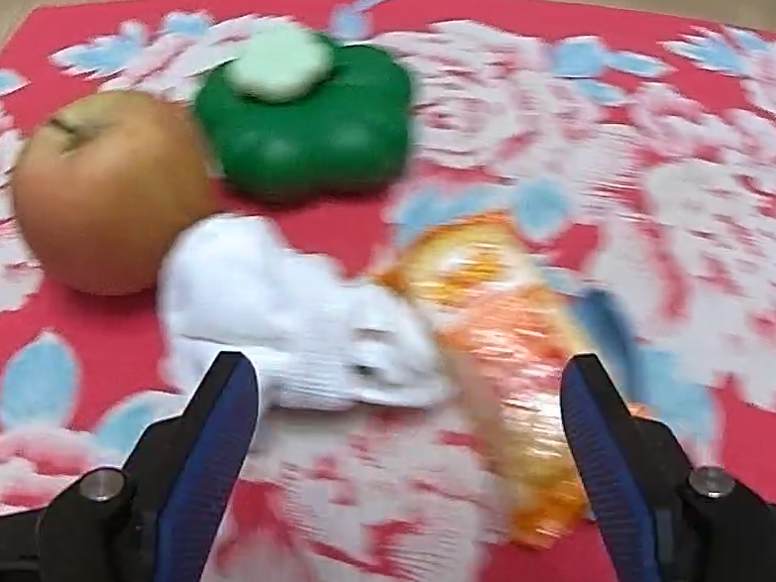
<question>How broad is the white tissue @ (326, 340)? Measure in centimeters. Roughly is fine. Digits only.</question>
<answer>4</answer>
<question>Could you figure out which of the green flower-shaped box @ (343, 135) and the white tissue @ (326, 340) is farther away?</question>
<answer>green flower-shaped box</answer>
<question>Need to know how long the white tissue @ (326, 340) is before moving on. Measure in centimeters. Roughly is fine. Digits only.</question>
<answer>8</answer>
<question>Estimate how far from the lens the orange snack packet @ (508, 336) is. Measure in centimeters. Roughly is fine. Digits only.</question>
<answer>17</answer>
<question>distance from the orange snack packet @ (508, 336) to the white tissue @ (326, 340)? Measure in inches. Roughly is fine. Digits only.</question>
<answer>2</answer>
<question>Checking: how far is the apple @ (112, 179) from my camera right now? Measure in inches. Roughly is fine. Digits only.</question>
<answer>6</answer>
